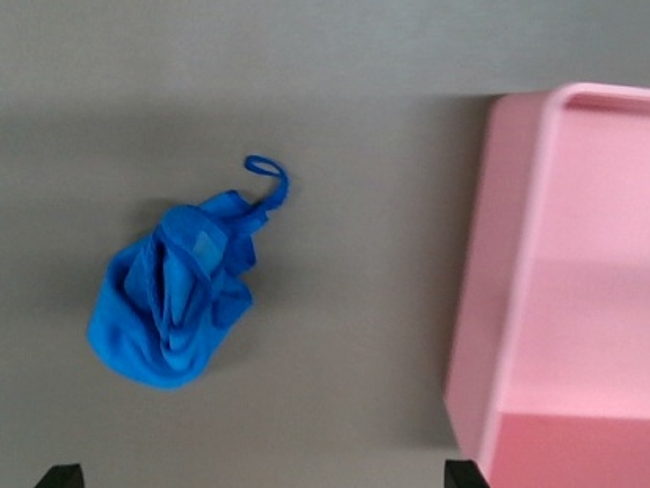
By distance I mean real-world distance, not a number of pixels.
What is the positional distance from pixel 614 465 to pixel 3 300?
41.3 cm

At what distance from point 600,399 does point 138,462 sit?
334mm

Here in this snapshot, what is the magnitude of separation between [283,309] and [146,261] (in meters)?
0.10

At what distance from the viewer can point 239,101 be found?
14.12 inches

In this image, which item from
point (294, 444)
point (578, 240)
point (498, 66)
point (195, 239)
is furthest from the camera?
point (294, 444)

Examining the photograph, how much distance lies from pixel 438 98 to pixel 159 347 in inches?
8.72

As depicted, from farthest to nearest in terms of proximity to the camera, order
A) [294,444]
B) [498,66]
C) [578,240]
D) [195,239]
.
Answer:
[294,444]
[578,240]
[498,66]
[195,239]

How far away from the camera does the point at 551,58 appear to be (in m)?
0.36

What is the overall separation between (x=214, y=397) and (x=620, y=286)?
0.29 metres

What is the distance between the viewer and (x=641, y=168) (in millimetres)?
390

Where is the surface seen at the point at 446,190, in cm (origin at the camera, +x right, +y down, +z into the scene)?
(7.6, -3.3, 38.4)

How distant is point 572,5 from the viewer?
35.7 centimetres

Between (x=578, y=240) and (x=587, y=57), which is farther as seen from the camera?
(x=578, y=240)

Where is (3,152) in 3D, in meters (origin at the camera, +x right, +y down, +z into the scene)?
(-0.193, -0.055, 0.357)

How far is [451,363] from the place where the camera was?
0.41 metres

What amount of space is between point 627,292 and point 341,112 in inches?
9.02

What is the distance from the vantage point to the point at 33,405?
1.335 ft

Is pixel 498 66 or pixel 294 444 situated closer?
pixel 498 66

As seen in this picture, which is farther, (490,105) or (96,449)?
(96,449)

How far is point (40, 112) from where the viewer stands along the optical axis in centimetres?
35.2

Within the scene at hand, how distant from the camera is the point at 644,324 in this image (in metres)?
0.42

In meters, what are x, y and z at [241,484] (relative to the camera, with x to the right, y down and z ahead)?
(-0.061, 0.175, 0.437)

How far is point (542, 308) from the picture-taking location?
414 mm
